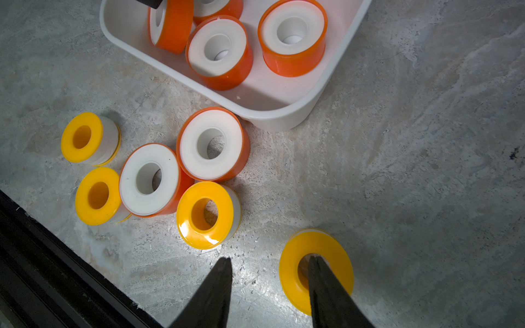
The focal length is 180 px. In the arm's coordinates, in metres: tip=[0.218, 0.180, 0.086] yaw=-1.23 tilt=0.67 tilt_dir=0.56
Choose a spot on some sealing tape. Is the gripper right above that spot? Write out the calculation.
Sealing tape: at (294, 22)
Spot straight below the gripper: (281, 236)
Offset right in the image ≈ 0.017 m
Offset up in the image ≈ 0.199 m
Image right, in the arm's axes = (cos(yaw), sin(yaw)) = (cos(-1.23), sin(-1.23)) = (0.334, -0.942)
Image up, in the arm's axes = (-sin(yaw), cos(yaw)) = (0.942, 0.334)
Move = offset right × image right + offset up × image up = 0.017 × (0.334, -0.942) + 0.199 × (0.942, 0.334) = (0.193, 0.050) m
Goal = tip + move = (0.218, 0.180) + (0.193, 0.050) = (0.411, 0.230) m
Distance to move = √(0.193² + 0.050²) = 0.199 m
Lined up (within 0.02 m)? 0.199 ≥ 0.02, so no
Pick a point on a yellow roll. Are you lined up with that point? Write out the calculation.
Yellow roll: at (203, 236)
Spot straight below the gripper: (281, 236)
Offset right in the image ≈ -0.068 m
Offset up in the image ≈ 0.002 m
Image right, in the arm's axes = (cos(yaw), sin(yaw)) = (cos(-1.23), sin(-1.23)) = (0.334, -0.942)
Image up, in the arm's axes = (-sin(yaw), cos(yaw)) = (0.942, 0.334)
Move = offset right × image right + offset up × image up = -0.068 × (0.334, -0.942) + 0.002 × (0.942, 0.334) = (-0.021, 0.065) m
Goal = tip + move = (0.218, 0.180) + (-0.021, 0.065) = (0.197, 0.245) m
Distance to move = √((-0.021)² + 0.065²) = 0.068 m
Lined up (within 0.02 m)? 0.068 ≥ 0.02, so no
